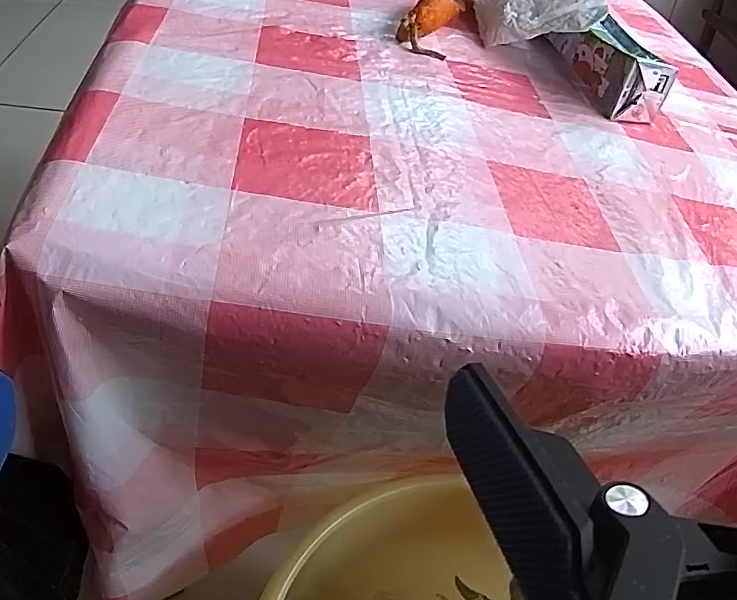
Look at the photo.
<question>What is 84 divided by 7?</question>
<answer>84 divided by 7 is 12.</answer>
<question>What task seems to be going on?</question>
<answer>Possibly clearing scraps off a table</answer>
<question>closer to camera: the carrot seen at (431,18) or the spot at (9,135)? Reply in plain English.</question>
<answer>It's the carrot seen at (431,18).</answer>
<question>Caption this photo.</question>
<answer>A black gripper reaches over a yellow tub beside a table with a red-and-white checked cover.</answer>
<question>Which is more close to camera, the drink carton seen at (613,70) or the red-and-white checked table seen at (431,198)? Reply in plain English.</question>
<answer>the red-and-white checked table</answer>
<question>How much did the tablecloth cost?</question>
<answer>I can't tell its price from the photo.</answer>
